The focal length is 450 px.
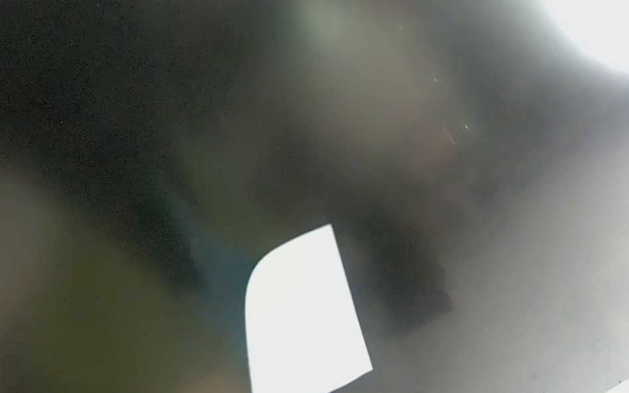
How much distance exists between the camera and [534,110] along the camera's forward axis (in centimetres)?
9.6

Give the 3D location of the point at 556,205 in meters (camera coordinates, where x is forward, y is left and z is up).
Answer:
(0.125, -0.061, -0.003)

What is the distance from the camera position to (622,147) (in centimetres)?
11.8

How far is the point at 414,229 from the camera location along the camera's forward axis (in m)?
0.105

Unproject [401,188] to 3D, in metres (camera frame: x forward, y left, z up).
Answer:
(0.094, -0.017, 0.001)

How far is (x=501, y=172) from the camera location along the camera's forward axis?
105 mm

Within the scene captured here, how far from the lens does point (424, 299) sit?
130 millimetres

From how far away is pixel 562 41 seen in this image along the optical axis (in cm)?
8.6

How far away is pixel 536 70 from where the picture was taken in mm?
88

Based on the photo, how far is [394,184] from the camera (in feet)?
0.304

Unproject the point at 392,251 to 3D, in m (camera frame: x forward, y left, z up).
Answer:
(0.107, -0.018, -0.013)

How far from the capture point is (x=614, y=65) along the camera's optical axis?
96 millimetres
